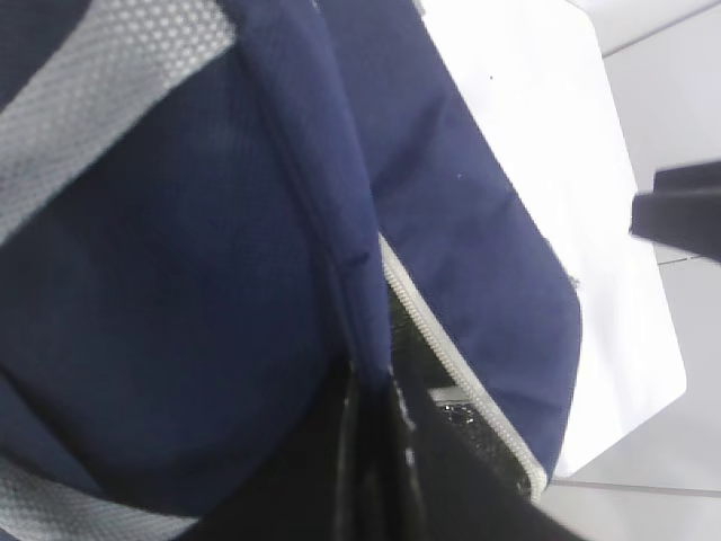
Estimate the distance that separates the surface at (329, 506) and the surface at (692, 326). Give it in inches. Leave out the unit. 39.1
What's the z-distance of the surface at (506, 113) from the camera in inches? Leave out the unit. 21.5
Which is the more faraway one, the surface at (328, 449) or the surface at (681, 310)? surface at (681, 310)
